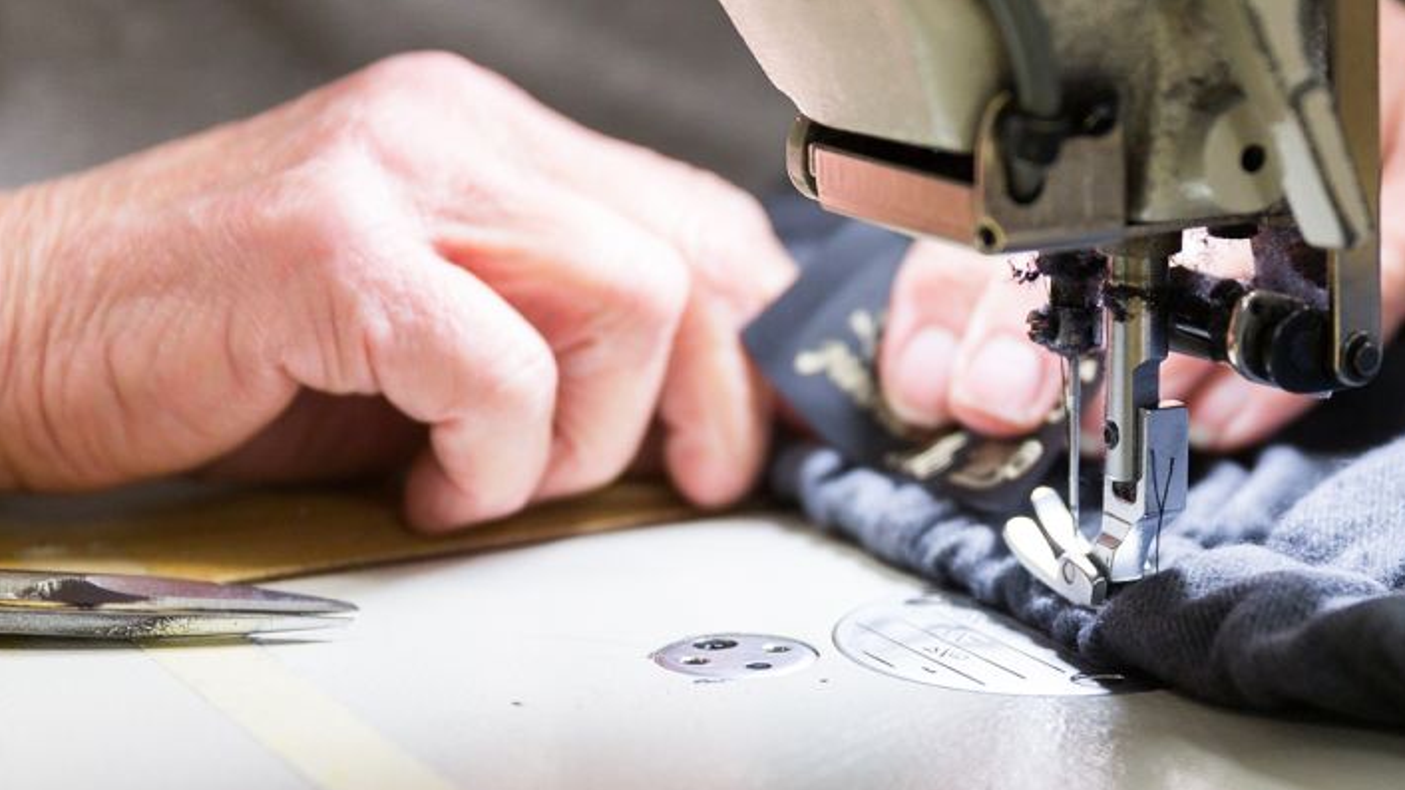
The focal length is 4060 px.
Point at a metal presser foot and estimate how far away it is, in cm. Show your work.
Pixel: (1127, 452)
Edges: (1083, 603), (1155, 251)
Apparent size = √((1155 − 1083)² + (603 − 251)²) = 359 px
Physical size ≈ 4.9 cm
Depth = focal length × physical size / apparent size = 4060 × 4.9 / 359 = 55.4 cm
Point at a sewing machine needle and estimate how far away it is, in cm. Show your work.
Pixel: (1071, 432)
Edges: (1069, 357), (1073, 514)
Apparent size = √((1073 − 1069)² + (514 − 357)²) = 157 px
Physical size ≈ 2.2 cm
Depth = focal length × physical size / apparent size = 4060 × 2.2 / 157 = 56.9 cm
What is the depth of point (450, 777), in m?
0.515
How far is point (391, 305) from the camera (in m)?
0.606
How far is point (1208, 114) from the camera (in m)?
0.524
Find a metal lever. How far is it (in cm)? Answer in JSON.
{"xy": [1270, 48], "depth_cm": 51.8}
